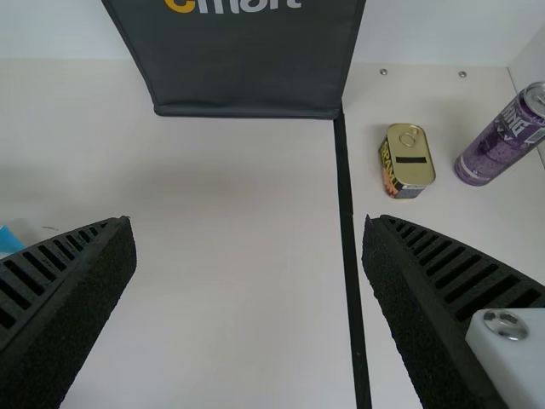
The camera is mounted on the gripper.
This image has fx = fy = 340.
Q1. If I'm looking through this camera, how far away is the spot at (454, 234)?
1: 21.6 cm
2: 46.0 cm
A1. 2

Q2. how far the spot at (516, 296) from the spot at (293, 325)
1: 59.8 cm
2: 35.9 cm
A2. 2

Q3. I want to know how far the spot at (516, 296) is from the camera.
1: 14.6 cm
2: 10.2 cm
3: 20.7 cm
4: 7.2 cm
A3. 4

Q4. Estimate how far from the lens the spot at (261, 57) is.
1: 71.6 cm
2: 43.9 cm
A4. 2

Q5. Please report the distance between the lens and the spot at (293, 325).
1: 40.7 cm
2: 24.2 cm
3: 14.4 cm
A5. 1

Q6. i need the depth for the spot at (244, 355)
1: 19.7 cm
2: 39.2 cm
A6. 2

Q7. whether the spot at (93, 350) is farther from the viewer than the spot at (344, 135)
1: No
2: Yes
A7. 1

